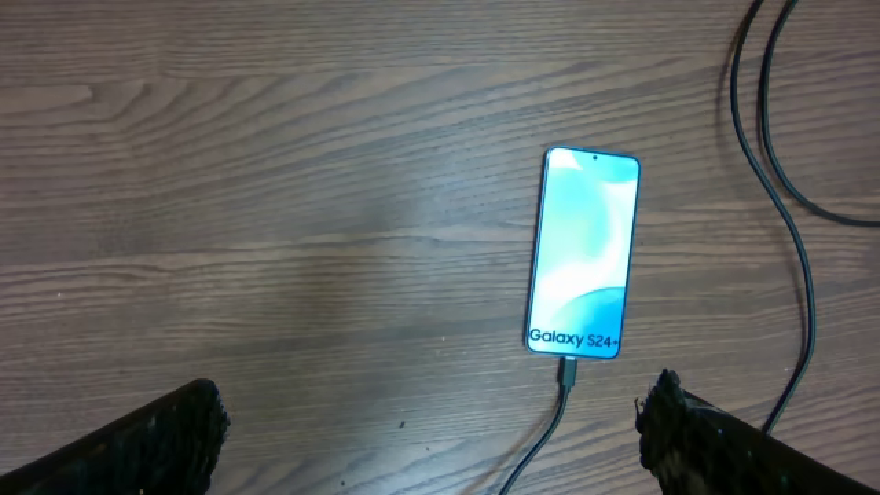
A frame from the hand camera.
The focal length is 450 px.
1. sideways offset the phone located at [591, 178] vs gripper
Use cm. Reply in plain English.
The left/right displacement of the phone located at [591, 178] relative to the tool tip is 11.5 cm right.
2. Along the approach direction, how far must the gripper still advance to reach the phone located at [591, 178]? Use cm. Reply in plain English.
The phone located at [591, 178] lies ahead of the gripper tips, along the gripper axis, by 25.8 cm.
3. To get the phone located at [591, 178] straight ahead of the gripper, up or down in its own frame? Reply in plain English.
To aim directly at the phone located at [591, 178], the end effector must shift, in its own frame, down.
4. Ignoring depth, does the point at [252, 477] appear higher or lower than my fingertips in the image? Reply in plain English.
The point at [252, 477] is lower in the image.
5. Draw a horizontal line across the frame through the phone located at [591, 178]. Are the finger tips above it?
No.
